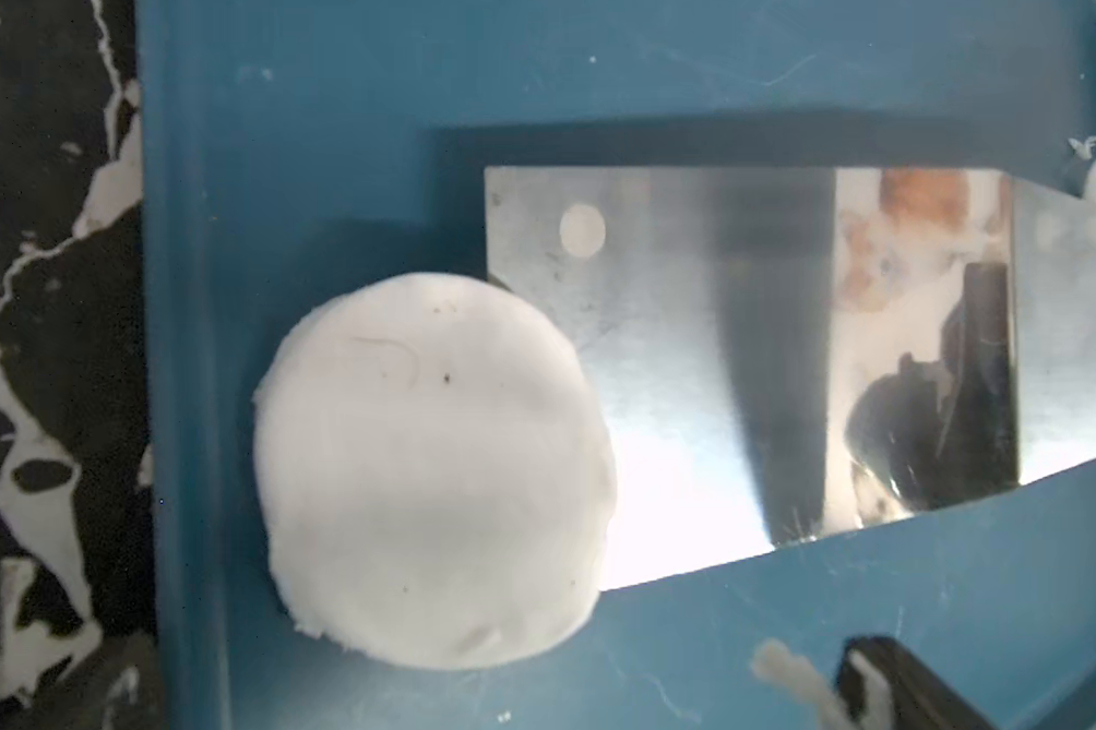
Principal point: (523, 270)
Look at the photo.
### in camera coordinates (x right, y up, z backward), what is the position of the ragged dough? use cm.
[-1.0, -2.7, -10.9]

